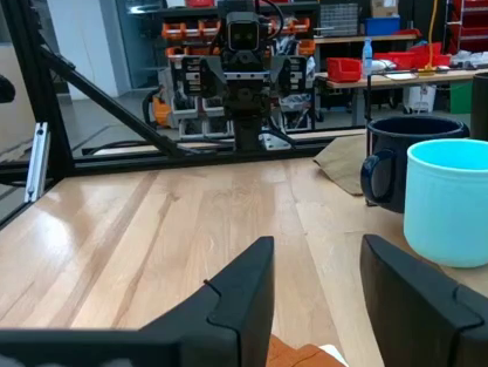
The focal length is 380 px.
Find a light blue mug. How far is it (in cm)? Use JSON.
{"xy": [464, 171], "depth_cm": 27.0}
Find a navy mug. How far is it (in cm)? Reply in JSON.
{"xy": [386, 144], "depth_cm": 39.0}
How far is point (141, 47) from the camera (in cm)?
500.2
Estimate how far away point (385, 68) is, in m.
2.396
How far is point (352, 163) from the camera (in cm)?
63.3
